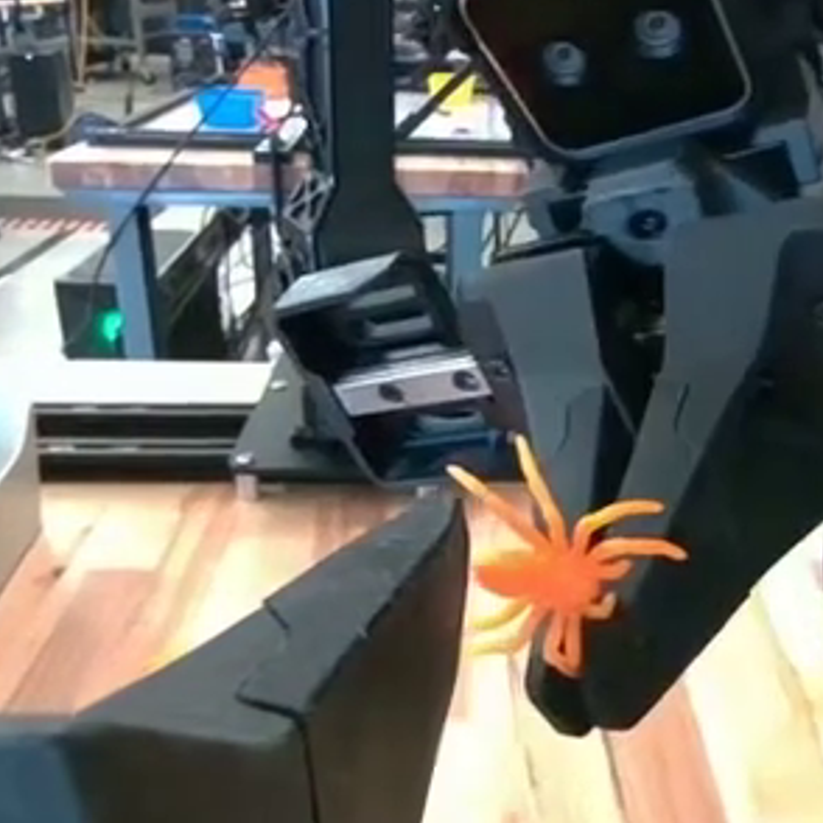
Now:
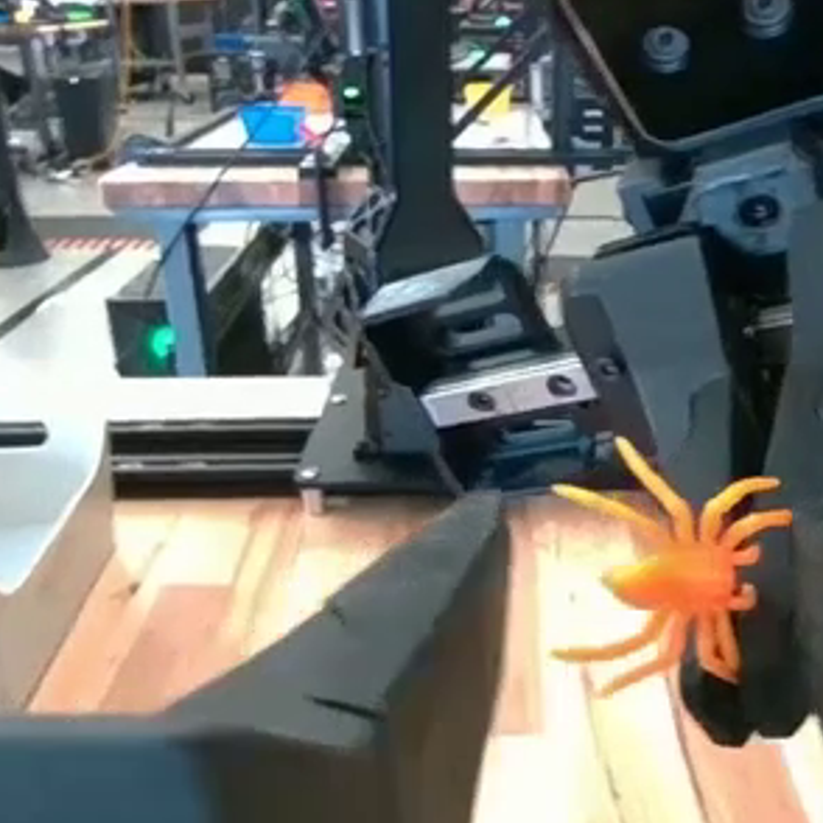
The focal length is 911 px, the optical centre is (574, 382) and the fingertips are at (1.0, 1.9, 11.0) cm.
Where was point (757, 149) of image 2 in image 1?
[646, 165]
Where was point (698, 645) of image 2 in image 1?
[546, 639]
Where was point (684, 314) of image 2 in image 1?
[567, 322]
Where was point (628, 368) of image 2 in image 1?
[515, 371]
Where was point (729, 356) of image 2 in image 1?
[606, 365]
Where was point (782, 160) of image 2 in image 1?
[668, 178]
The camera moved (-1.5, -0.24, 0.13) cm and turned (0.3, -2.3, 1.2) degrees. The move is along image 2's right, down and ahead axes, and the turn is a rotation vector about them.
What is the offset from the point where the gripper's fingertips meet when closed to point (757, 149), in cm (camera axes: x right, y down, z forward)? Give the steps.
Same point in image 1: (646, 165)
Lens distortion: small
Without the rotation = (646, 165) rotated by (-0.3, 2.3, -1.2) degrees = (678, 167)
Disparity in x = 678 - 757 = -79 px
Pixels from centre = 678 - 574 = 104 px
Depth = (focal length × move right - pixels from centre × move ahead) / disparity = (911 × (-1.5) - 104 × 0.13) / (-79) = (-1366.5 - 13.52) / (-79) = -1380.02 / (-79) = 17.5 cm
Right of the camera = (x - centre x) × depth / focal length = (757 - 574) × 17.5 / 911 = 3.5 cm
Down from the camera = (y - centre y) × depth / focal length = (149 - 382) × 17.5 / 911 = -4.5 cm
Offset = (right, down, depth) - fingertips = (3.5, -4.5, 17.5) - (1.0, 1.9, 11.0) = (2.5, -6.4, 6.5) cm
Between the fingers? no
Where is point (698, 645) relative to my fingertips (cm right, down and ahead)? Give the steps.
Same point in image 1: (546, 639)
Lens distortion: small
Without the rotation = (546, 639) rotated by (-0.3, 2.3, -1.2) degrees = (588, 644)
Disparity in x = 588 - 698 = -110 px
Pixels from centre = 588 - 574 = 14 px
Depth = (focal length × move right - pixels from centre × move ahead) / disparity = (911 × (-1.5) - 14 × 0.13) / (-110) = (-1366.5 - 1.82) / (-110) = -1368.32 / (-110) = 12.4 cm
Right of the camera = (x - centre x) × depth / focal length = (698 - 574) × 12.4 / 911 = 1.7 cm
Down from the camera = (y - centre y) × depth / focal length = (645 - 382) × 12.4 / 911 = 3.6 cm
Offset = (right, down, depth) - fingertips = (1.7, 3.6, 12.4) - (1.0, 1.9, 11.0) = (0.7, 1.7, 1.4) cm
Between the fingers? no
